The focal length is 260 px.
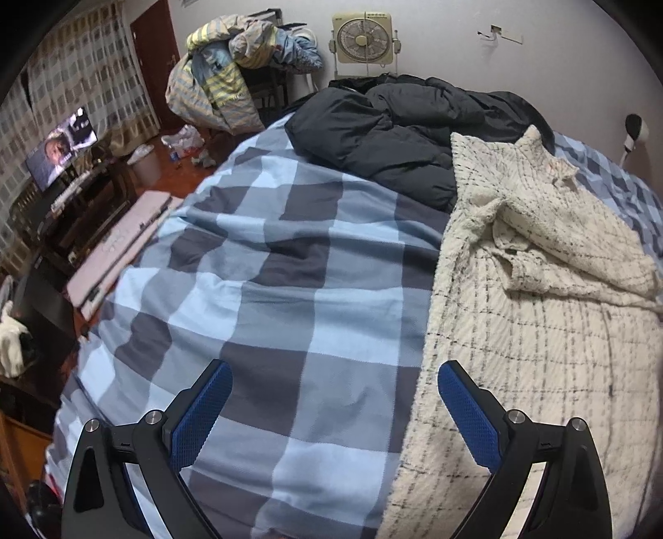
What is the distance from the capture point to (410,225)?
0.919ft

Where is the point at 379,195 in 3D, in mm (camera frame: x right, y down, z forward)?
(57, -122, 322)

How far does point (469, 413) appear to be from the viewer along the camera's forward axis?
0.249 ft

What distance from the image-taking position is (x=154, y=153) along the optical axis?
1423 mm

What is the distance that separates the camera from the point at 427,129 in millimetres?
380

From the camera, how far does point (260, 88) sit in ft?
3.678

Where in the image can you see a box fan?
(362,40)

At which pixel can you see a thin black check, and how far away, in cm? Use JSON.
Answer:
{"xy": [538, 331], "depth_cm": 19.2}

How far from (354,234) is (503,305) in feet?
0.564

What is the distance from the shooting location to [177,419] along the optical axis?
0.205 feet

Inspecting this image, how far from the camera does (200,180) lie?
1.397 m

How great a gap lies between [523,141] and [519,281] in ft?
1.255

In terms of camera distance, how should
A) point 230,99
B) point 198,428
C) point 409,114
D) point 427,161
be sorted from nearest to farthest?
point 198,428, point 427,161, point 409,114, point 230,99

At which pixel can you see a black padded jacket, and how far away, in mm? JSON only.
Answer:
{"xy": [397, 124], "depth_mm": 398}

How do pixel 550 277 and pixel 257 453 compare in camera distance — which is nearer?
pixel 257 453

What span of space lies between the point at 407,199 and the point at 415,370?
0.219 metres

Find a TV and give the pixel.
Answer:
[62, 145]

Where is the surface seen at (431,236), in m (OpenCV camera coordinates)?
(0.106, -0.057, 0.267)

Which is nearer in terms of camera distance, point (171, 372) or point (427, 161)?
point (171, 372)

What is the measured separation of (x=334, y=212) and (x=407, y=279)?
0.445ft

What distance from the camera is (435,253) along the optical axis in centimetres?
25.5
